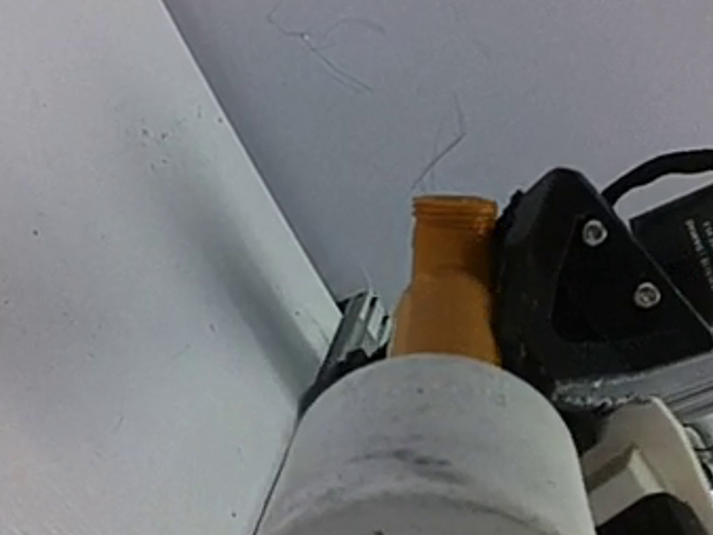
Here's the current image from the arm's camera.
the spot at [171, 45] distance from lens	70.4 cm
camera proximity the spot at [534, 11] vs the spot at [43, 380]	The spot at [43, 380]
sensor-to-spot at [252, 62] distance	76.2 cm
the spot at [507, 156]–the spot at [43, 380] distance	52.8 cm
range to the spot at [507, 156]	75.7 cm
